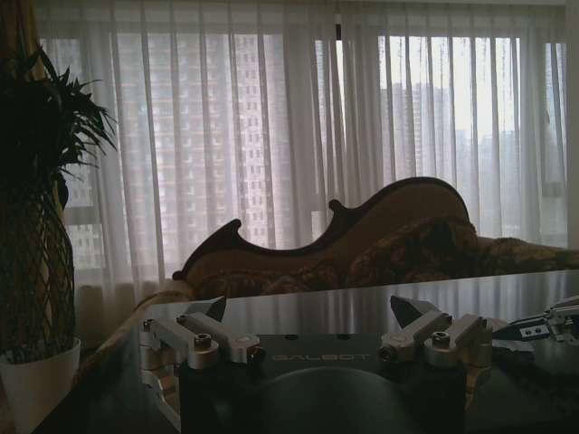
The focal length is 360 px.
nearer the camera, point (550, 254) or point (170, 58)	Point (550, 254).
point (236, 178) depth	2.48m.
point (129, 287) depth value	2.42m.
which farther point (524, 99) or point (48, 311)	Point (524, 99).
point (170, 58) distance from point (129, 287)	1.58m.
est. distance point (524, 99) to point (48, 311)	3.51m.
